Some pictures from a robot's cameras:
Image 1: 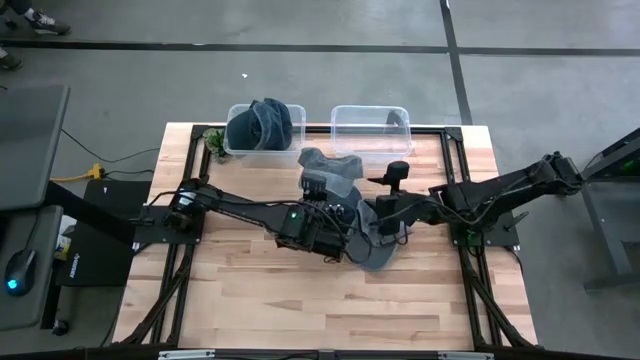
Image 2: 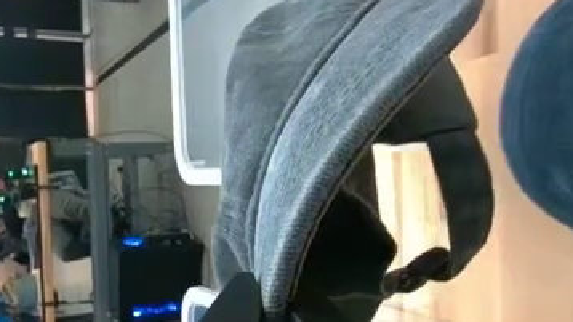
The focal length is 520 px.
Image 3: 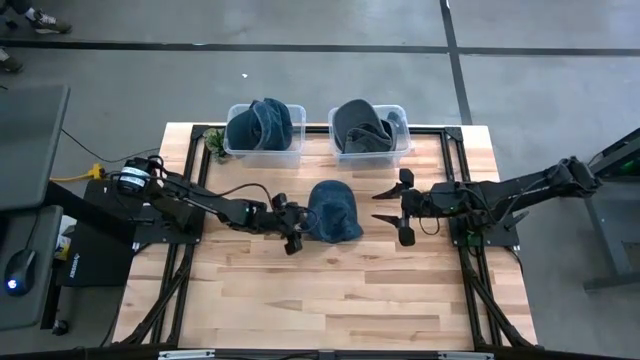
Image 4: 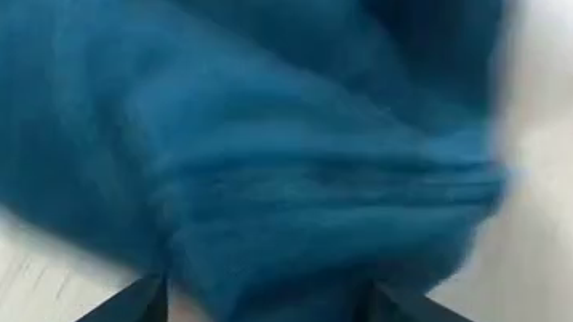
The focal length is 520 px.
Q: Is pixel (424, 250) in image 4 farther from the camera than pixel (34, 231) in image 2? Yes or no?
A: No
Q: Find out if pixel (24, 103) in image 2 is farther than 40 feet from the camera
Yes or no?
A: No
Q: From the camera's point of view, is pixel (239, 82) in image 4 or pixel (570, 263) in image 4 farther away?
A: Pixel (570, 263) in image 4
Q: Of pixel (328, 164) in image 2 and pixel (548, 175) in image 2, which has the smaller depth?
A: Pixel (328, 164) in image 2
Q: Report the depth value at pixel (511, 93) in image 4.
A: 0.7 feet
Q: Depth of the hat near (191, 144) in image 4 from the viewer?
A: 0.4 feet
